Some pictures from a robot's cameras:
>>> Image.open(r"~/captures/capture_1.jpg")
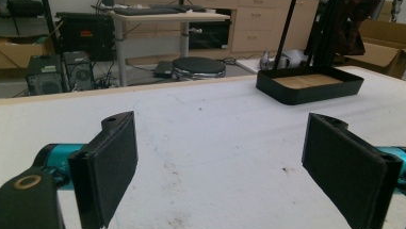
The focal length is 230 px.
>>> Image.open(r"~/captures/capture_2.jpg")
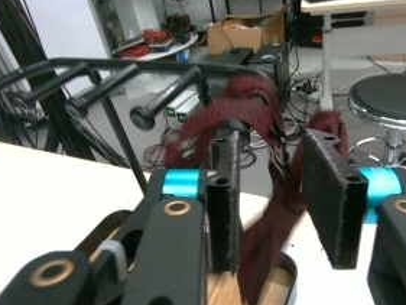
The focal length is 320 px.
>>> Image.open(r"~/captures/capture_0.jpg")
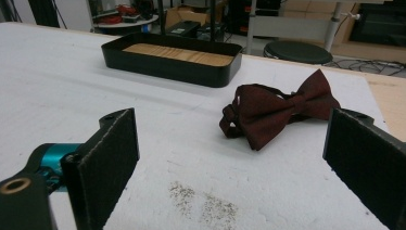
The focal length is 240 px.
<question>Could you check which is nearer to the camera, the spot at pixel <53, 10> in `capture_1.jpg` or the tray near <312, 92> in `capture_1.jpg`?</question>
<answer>the tray near <312, 92> in `capture_1.jpg`</answer>
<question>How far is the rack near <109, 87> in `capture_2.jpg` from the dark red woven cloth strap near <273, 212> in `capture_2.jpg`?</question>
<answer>113 mm</answer>
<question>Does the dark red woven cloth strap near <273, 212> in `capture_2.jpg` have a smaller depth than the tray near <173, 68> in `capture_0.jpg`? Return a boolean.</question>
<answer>true</answer>
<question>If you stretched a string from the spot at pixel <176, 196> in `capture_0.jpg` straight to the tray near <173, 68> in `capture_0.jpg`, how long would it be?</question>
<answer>186 mm</answer>
